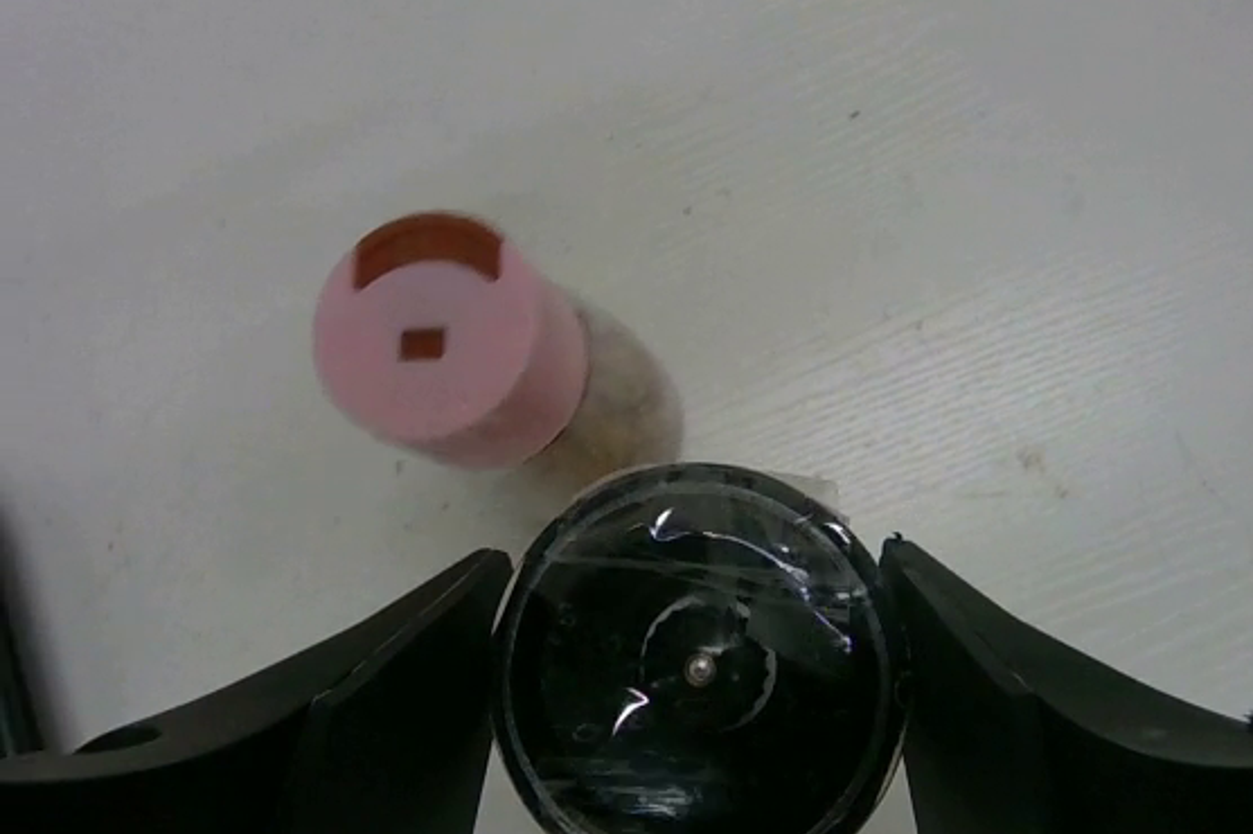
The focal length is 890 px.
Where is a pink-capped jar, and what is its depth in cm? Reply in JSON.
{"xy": [463, 359], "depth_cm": 16.9}
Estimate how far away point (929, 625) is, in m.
0.114
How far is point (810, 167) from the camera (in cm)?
28.1
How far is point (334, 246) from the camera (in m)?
0.298
